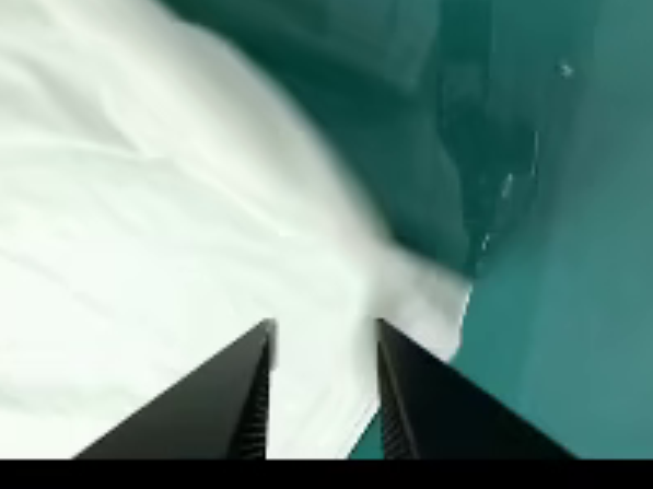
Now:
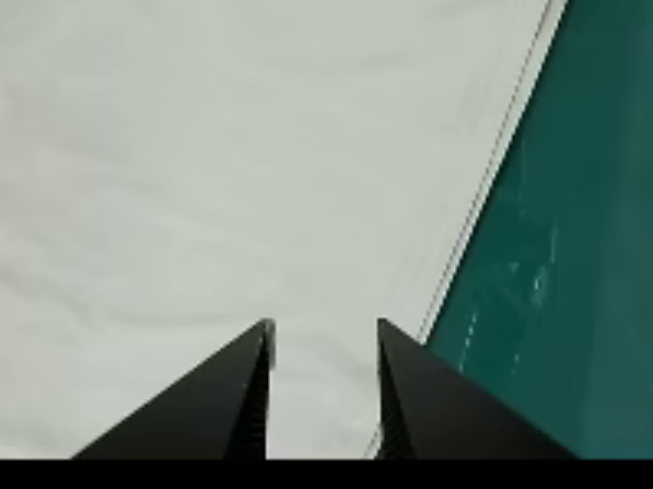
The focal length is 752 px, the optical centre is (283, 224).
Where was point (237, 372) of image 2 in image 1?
on the gripper
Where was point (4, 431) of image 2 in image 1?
out of view
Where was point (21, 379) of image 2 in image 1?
out of view
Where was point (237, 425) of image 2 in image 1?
on the gripper
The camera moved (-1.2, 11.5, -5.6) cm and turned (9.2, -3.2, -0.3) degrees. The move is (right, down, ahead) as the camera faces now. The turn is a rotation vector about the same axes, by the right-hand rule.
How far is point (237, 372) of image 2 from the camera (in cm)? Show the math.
Same point in image 1: it moves with the camera, so can't triangulate
Estimated depth ≈ 13.8 cm
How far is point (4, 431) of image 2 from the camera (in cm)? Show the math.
Same point in image 1: out of view, so can't triangulate
Estimated depth ≈ 47.6 cm
